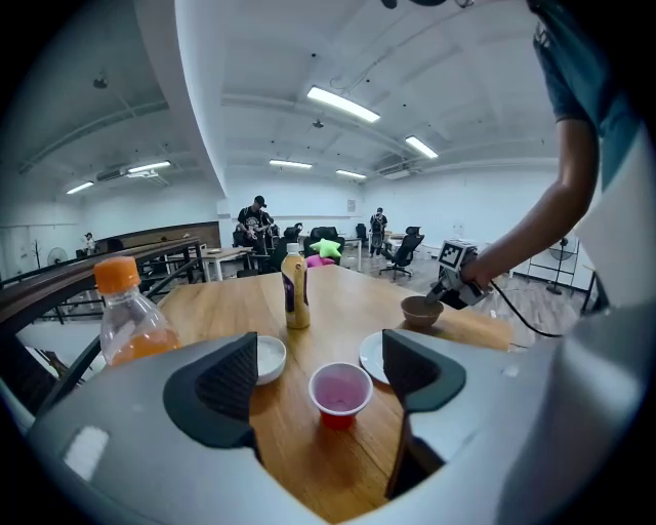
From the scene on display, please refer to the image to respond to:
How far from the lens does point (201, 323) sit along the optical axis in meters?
0.38

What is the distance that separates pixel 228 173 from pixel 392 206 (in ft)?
20.30

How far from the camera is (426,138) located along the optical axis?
3321mm

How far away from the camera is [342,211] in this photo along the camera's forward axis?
262.51 inches

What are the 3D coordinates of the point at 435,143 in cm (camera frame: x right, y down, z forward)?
(335.7, -353.9, 340.6)

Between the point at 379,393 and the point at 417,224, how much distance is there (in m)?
5.86

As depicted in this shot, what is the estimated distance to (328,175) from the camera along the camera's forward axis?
19.605ft

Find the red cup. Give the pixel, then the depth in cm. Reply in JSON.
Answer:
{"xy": [339, 390], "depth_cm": 18.3}

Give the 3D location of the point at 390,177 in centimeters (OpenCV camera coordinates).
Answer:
(254.1, -316.7, 530.2)

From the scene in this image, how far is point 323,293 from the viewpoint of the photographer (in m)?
0.63

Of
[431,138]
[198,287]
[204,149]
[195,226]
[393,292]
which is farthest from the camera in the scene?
[195,226]

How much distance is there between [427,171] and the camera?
13.491 feet

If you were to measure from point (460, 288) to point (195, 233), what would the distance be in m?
6.25

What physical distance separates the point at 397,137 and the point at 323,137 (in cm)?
214.5

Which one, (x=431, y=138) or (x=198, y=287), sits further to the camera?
(x=431, y=138)

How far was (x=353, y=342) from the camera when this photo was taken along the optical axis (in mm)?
331

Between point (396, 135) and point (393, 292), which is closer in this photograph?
point (393, 292)

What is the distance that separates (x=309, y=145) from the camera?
13.223 ft
